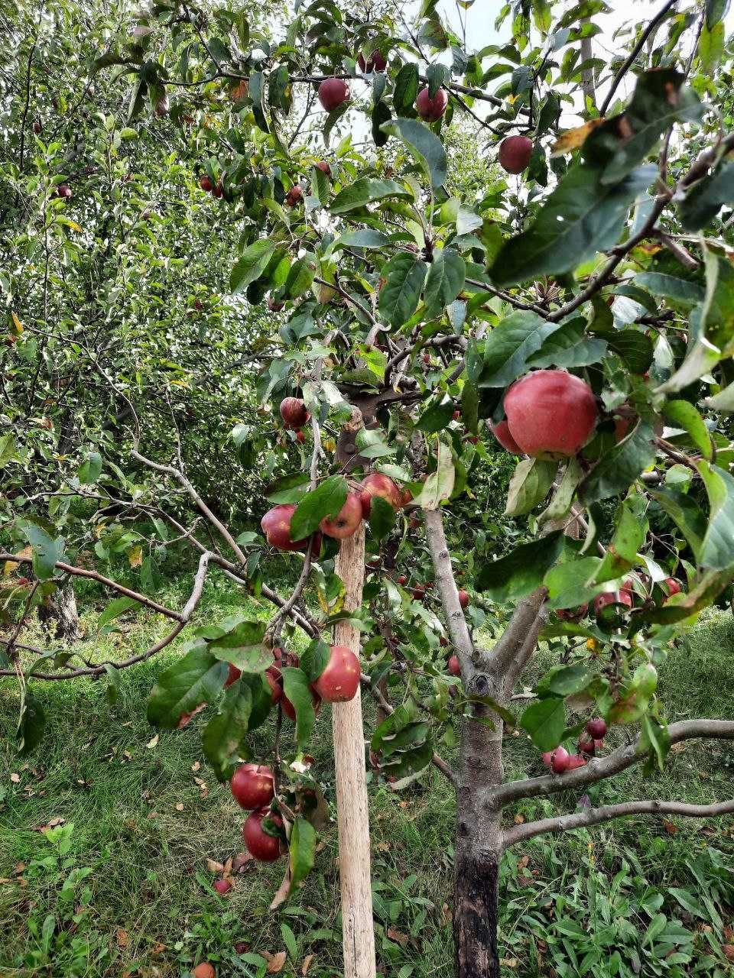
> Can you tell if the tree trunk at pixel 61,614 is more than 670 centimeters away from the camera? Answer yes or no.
No
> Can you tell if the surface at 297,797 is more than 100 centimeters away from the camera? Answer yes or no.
No
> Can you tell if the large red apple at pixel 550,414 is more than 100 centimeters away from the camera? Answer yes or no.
No
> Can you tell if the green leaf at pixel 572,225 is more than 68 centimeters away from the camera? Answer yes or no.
No
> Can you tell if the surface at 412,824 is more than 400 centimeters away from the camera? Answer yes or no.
No
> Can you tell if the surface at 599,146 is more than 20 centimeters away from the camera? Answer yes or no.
Yes
